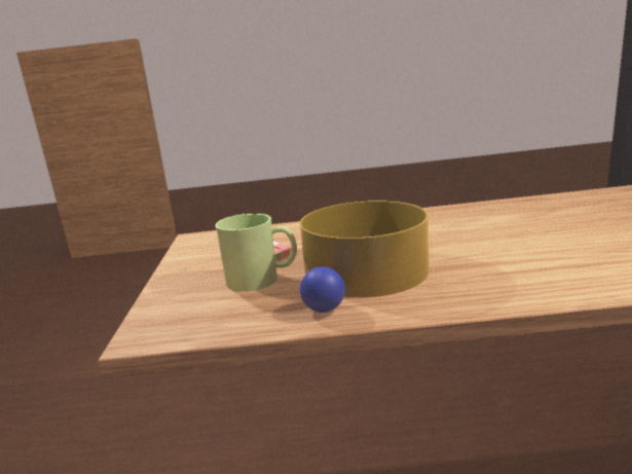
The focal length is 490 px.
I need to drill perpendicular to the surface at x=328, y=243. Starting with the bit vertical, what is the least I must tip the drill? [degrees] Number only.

89

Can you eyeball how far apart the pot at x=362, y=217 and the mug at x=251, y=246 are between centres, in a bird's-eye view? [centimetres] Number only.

20.2

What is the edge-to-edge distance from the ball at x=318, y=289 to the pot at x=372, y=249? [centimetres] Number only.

1.8

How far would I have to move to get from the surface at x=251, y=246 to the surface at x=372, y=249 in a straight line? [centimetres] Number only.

20.0

